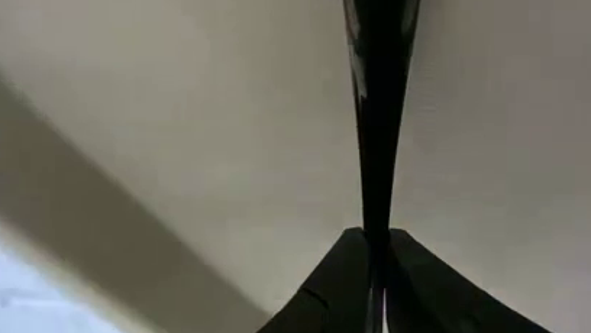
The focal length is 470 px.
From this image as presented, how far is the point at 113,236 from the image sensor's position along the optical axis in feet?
0.511

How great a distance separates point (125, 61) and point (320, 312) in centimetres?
9.2

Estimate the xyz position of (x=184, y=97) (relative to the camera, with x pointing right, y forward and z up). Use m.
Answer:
(-0.030, 0.133, 0.019)

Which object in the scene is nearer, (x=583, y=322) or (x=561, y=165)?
(x=561, y=165)

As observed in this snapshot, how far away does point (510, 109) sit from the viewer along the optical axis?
12.4 cm

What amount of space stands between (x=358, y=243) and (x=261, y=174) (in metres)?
0.057

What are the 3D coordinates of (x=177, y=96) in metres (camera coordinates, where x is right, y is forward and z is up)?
(-0.032, 0.133, 0.019)

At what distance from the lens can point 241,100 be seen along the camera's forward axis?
0.132 metres

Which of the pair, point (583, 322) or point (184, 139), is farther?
point (583, 322)

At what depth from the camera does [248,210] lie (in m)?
0.154

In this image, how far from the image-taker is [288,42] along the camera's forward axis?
12.1 cm

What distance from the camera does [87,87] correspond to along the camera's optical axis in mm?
135

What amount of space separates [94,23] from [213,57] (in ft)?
0.099

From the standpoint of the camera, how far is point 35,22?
4.95 inches

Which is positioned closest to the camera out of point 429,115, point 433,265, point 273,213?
point 433,265

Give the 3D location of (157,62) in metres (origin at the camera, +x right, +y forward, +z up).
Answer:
(-0.036, 0.128, 0.027)

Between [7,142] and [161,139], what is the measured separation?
41 mm

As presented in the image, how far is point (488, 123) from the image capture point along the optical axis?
12.7 cm

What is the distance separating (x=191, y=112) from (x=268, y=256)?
2.28 inches

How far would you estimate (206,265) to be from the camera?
16.4 cm

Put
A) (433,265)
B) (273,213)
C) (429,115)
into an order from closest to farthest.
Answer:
(433,265) → (429,115) → (273,213)

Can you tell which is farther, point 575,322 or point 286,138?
point 575,322

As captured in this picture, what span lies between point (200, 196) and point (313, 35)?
64 mm
